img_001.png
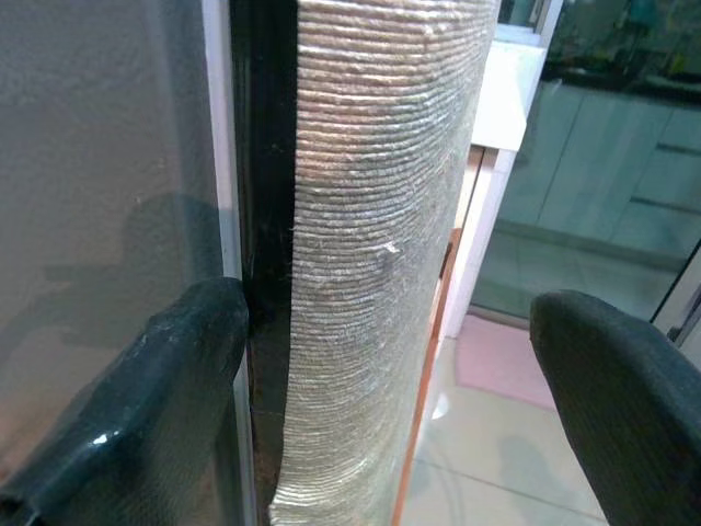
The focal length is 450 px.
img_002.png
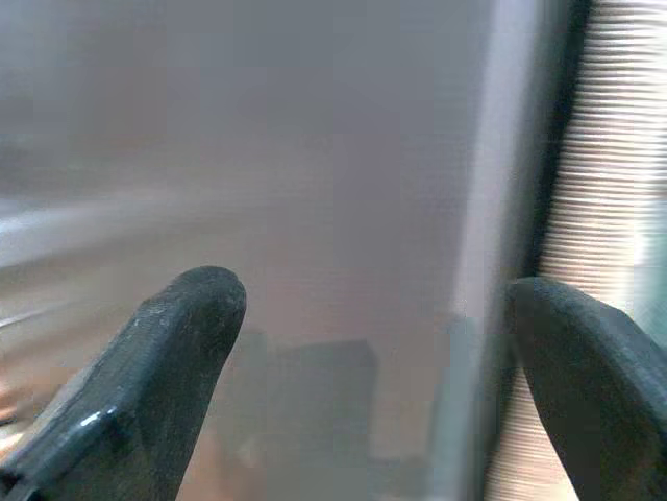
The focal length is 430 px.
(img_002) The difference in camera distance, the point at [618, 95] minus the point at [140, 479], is 0.04 metres.
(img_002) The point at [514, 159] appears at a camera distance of 0.11 metres.
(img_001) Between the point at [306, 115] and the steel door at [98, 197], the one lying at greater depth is the steel door at [98, 197].
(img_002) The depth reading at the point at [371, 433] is 0.16 metres.
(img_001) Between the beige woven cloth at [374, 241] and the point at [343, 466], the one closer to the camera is the beige woven cloth at [374, 241].
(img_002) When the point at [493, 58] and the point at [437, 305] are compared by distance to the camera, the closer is the point at [493, 58].
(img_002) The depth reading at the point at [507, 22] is 0.10 metres.
